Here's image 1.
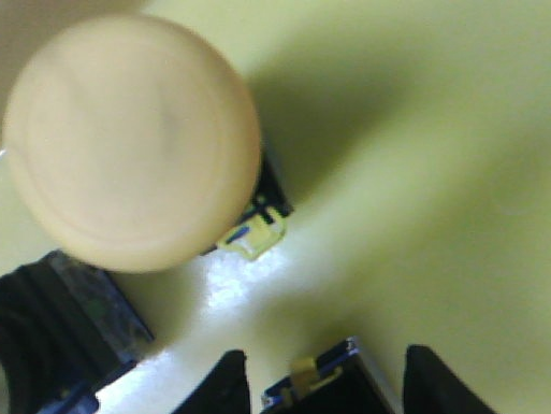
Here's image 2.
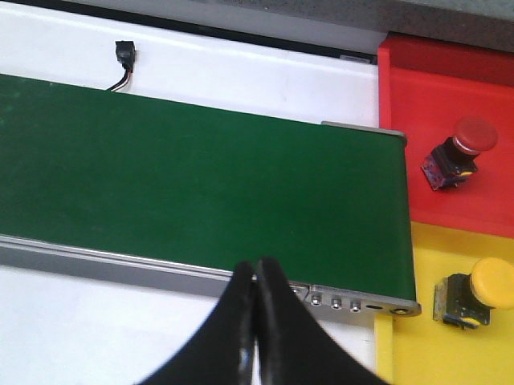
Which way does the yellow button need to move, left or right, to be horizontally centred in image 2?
left
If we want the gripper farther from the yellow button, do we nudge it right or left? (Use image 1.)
right
